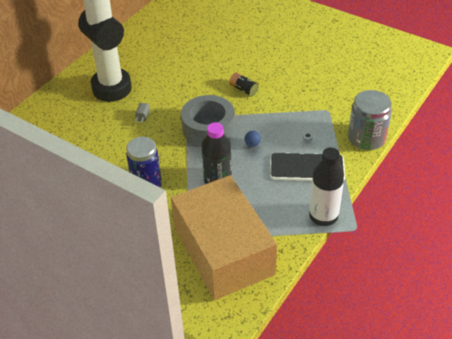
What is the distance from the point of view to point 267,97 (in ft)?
5.287

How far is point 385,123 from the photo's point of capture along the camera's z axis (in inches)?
56.50

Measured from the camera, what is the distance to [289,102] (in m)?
1.598

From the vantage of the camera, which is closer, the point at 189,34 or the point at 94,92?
the point at 94,92

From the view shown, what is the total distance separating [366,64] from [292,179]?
425mm

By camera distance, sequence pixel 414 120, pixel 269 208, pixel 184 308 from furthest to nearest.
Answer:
pixel 414 120, pixel 269 208, pixel 184 308

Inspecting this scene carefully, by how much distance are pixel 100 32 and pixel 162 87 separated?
22.5 centimetres

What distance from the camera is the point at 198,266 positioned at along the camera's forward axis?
1.267 metres

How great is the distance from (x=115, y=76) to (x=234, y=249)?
0.582m

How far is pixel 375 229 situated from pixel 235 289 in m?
1.130

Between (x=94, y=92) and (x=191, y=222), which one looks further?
(x=94, y=92)

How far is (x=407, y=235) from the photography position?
2253mm

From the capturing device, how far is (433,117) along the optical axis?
263.2cm

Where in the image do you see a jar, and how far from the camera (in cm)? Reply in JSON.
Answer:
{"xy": [369, 120], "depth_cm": 142.1}

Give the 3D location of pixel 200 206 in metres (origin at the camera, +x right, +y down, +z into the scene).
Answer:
(-0.045, 0.067, 1.267)

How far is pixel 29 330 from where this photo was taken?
118.1cm

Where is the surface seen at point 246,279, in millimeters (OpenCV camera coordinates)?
(35, 192, 1236)

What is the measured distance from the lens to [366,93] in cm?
145.1
